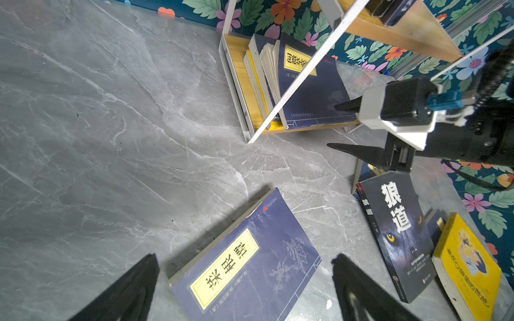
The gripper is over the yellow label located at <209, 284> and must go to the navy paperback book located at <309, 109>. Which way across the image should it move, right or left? right
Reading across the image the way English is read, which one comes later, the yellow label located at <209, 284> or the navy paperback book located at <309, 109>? the navy paperback book
